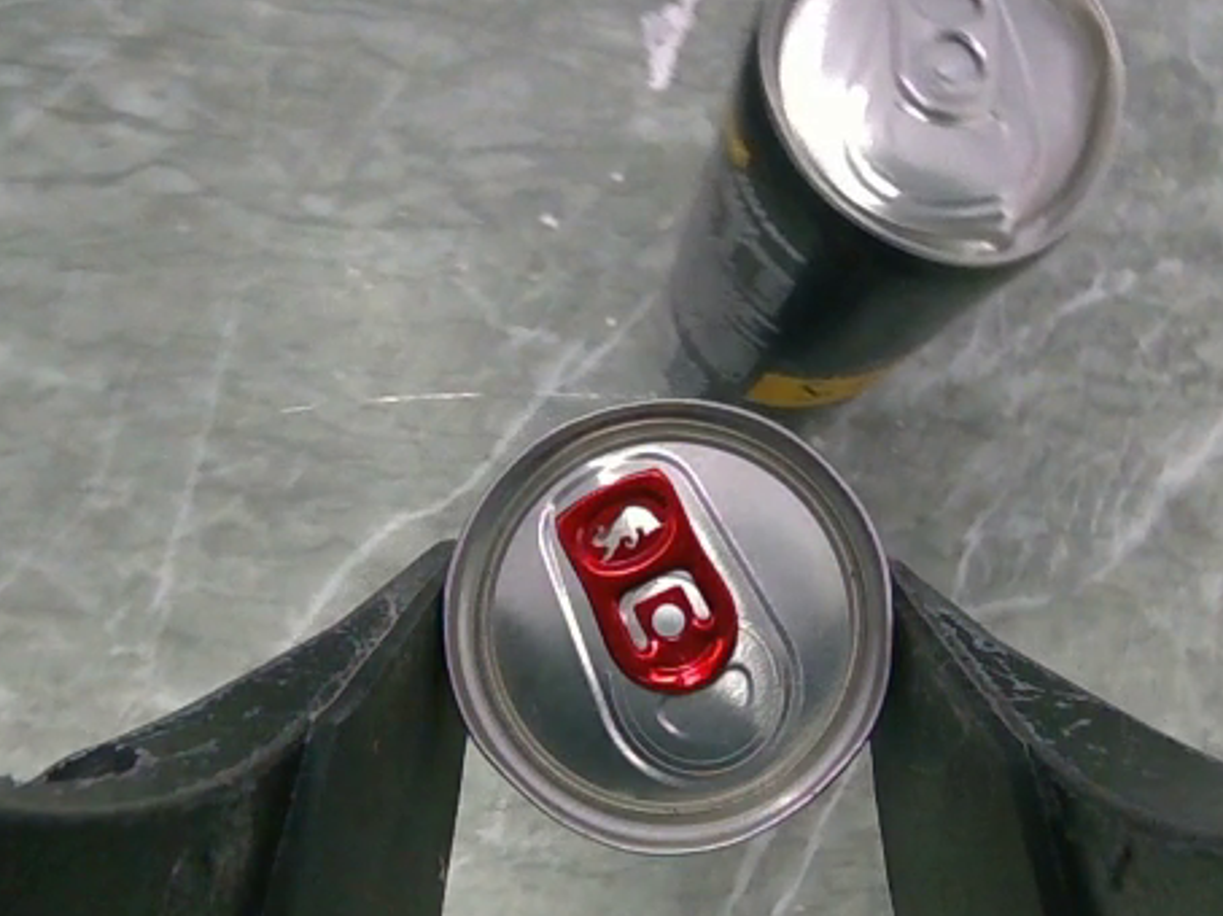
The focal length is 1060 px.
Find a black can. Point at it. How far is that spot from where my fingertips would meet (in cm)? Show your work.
Where the fingertips would meet: pixel (695, 582), depth ≈ 14.9 cm
Black can: pixel (925, 98), depth ≈ 14.5 cm
Forward = object depth - fingertip depth = 14.5 - 14.9 = -0.4 cm
Right of the fingertips ≈ 3.2 cm
Down from the fingertips ≈ -6.7 cm
Distance = √(forward² + right² + down²) = √((-0.4)² + 3.2² + (-6.7)²) = 7.4 cm
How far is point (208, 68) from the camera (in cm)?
28.8
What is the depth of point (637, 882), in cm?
26.7
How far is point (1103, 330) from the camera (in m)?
0.30
